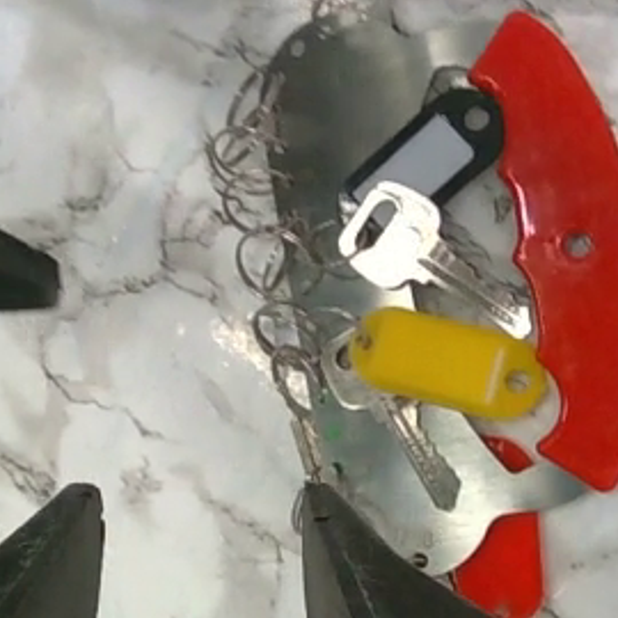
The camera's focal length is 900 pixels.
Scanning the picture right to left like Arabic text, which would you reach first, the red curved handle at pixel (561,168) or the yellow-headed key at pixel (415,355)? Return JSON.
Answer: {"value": "the red curved handle"}
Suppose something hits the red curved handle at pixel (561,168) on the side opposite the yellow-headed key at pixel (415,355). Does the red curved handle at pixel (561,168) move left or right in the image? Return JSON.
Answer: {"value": "left"}
